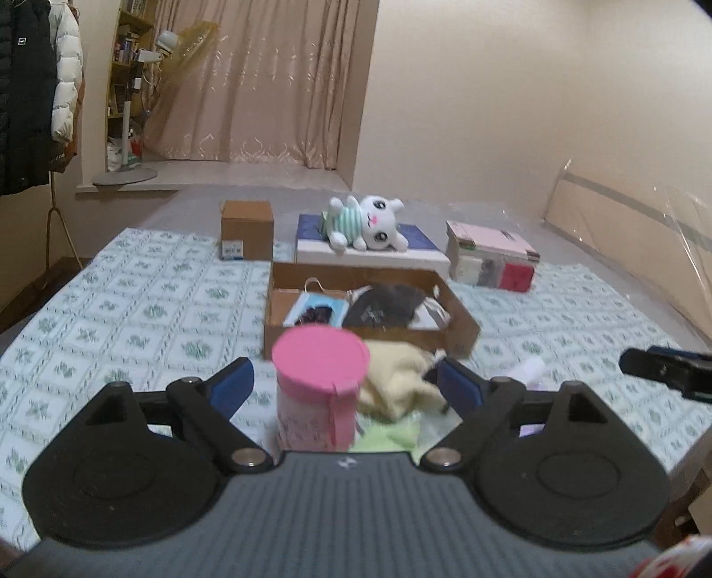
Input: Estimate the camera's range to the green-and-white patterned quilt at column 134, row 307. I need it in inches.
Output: 19.8 inches.
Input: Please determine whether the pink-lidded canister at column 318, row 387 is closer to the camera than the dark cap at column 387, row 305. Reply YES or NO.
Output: YES.
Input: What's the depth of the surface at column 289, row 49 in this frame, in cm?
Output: 176.9 centimeters.
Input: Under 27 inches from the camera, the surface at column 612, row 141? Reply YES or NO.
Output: NO.
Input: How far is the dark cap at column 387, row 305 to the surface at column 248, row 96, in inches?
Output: 77.1 inches.
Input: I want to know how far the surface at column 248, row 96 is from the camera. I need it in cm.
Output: 187.1 centimeters.
